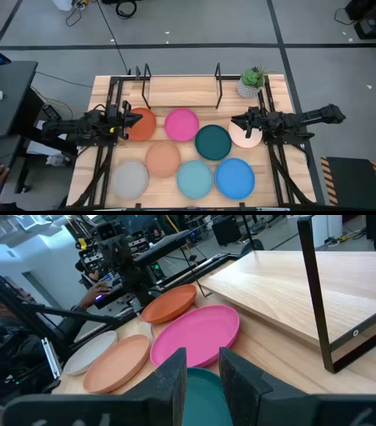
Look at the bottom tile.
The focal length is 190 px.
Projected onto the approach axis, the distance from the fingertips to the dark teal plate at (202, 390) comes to 0.133 m.
